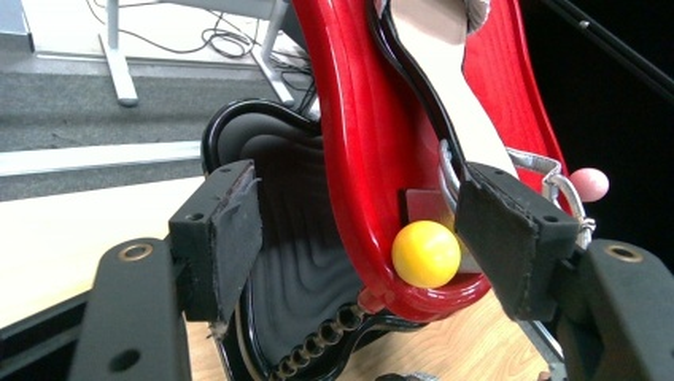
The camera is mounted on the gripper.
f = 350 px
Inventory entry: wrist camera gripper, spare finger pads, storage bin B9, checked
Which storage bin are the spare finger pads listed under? The spare finger pads are listed under storage bin B9.
Depth reading at the yellow ball at 426,254? 15.4 centimeters
Please identify which of the spot at 124,126 and the spot at 546,27 is nearest the camera. the spot at 546,27
camera to the red top tray at 358,159 longer than camera to the spot at 115,42? Answer yes or no. no
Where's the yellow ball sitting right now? The yellow ball is in the lower end of the glossy red tray-like piece.
I want to know how far the spot at 582,196 is from the camera. 31.6 centimeters
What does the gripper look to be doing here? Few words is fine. Reaching toward a ball, possibly to grasp it
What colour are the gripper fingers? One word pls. Black
